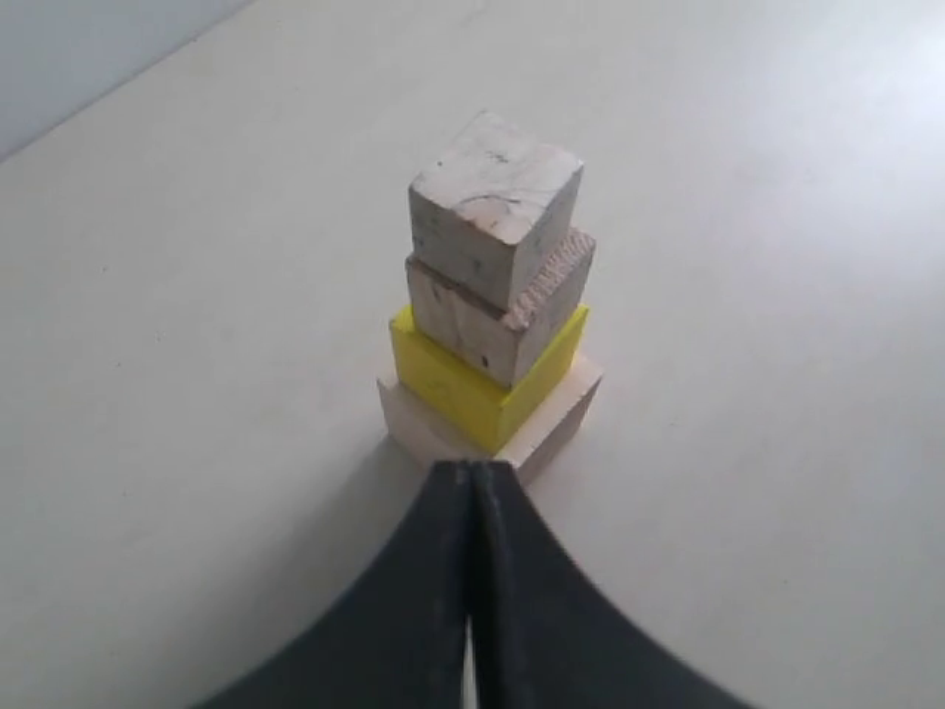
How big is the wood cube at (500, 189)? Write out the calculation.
True size ≈ 5.3 cm
Edges: (445, 277), (533, 138)
Size in pixels = √((533 - 445)² + (277 - 138)²) = 165 px
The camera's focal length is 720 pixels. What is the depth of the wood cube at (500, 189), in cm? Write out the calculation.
Distance = focal length × true size / size in pixels = 720 × 5.3 / 165 = 23.1 cm
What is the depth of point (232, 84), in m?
0.543
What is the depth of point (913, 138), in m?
0.535
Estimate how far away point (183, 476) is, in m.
0.406
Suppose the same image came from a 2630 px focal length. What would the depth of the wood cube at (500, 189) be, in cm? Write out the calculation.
Distance = focal length × true size / size in pixels = 2630 × 5.3 / 165 = 84.5 cm
